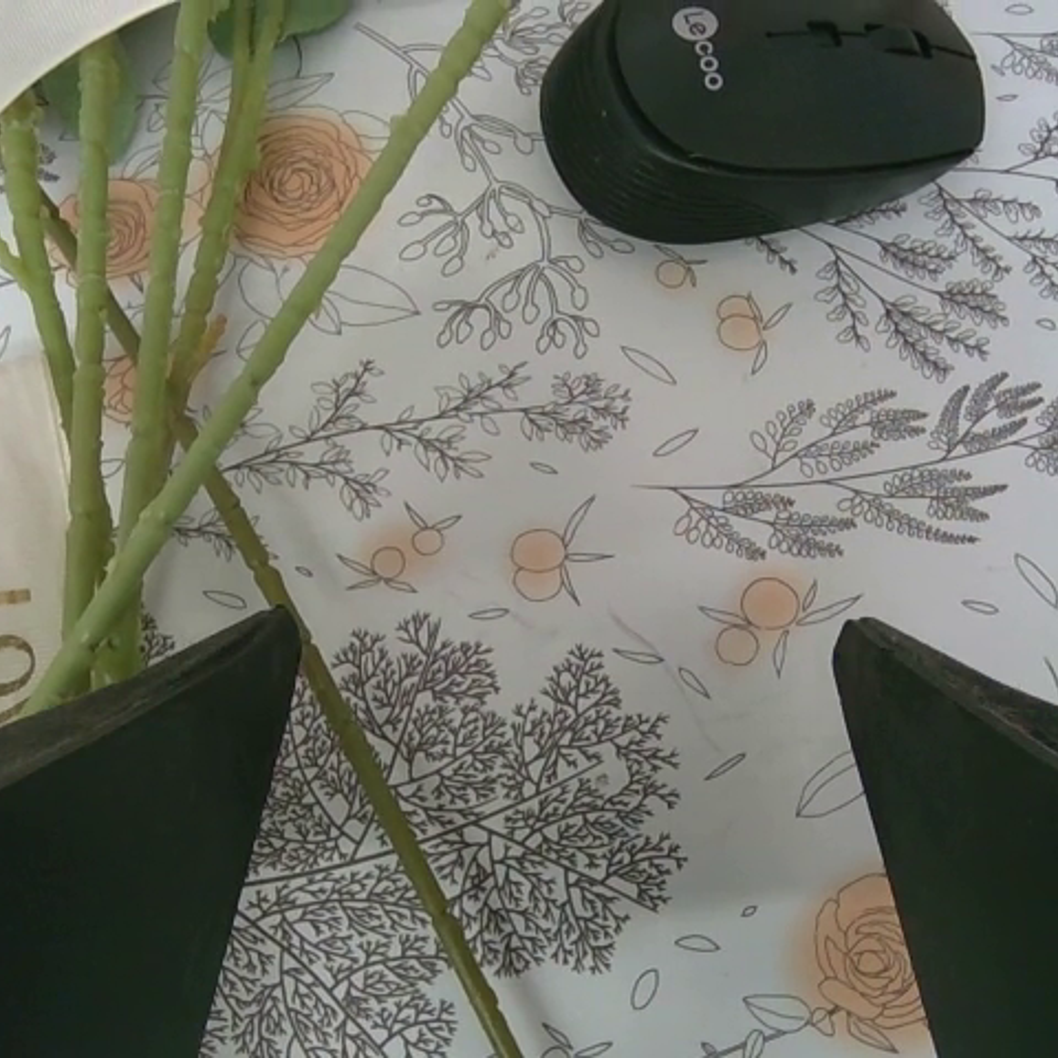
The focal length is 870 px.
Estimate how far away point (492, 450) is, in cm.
18.2
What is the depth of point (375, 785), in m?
0.164
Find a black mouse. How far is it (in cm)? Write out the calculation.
Location: (768, 113)
Edge pixels: (541, 122), (984, 122)
Apparent size = 984 - 541 = 443 px
True size ≈ 9.8 cm
Distance = focal length × true size / apparent size = 870 × 9.8 / 443 = 19.2 cm
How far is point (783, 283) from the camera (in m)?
0.194
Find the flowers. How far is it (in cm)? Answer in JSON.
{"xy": [153, 397], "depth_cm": 16.7}
